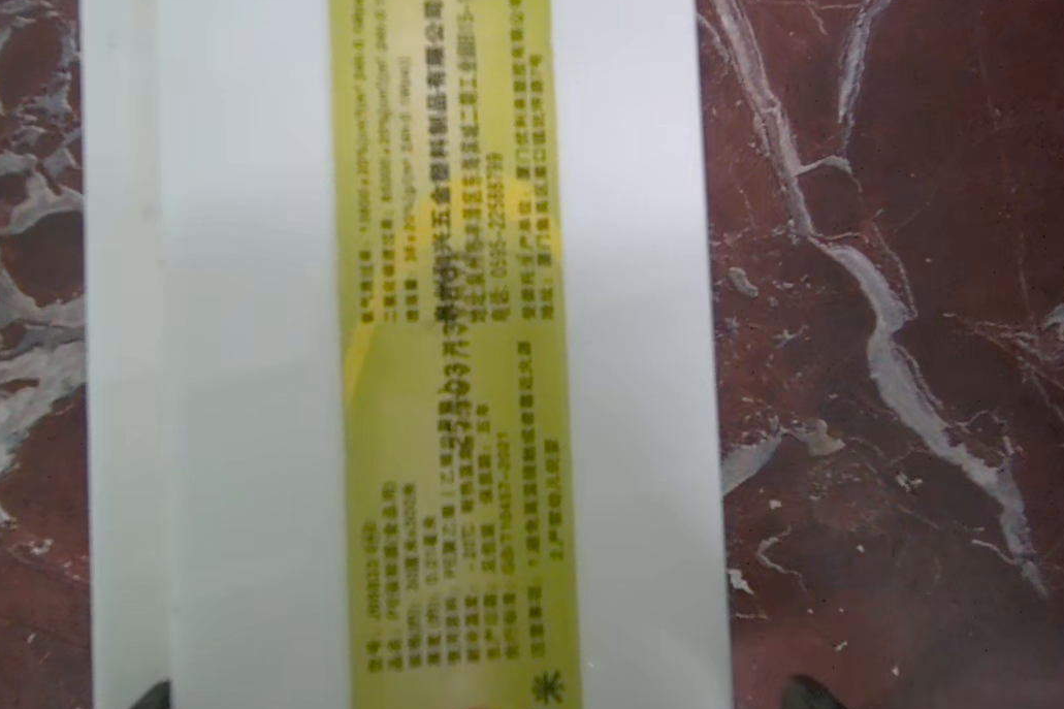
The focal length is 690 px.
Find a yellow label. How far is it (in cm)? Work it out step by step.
Position in the image: (447, 178)
Edge pixels: (346, 418), (567, 411)
Size in the image = √((567 − 346)² + (418 − 411)²) = 221 px
Real size ≈ 2.9 cm
Depth = focal length × real size ÷ size in the image = 690 × 2.9 ÷ 221 = 9.1 cm
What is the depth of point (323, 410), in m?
0.09
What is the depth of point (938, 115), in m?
0.20
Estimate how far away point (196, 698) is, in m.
0.09
